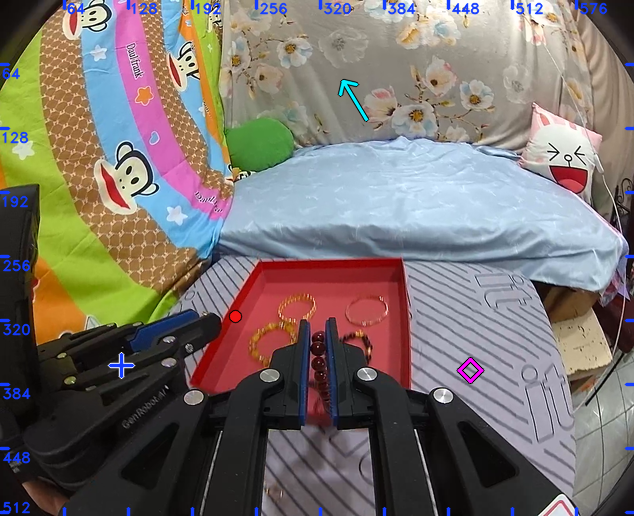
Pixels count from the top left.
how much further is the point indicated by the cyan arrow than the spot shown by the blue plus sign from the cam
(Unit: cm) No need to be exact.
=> 81 centimeters
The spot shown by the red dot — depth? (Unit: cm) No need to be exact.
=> 34 centimeters
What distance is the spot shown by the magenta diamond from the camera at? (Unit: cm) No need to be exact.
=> 23 centimeters
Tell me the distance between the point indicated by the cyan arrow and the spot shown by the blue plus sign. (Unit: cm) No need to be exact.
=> 121 centimeters
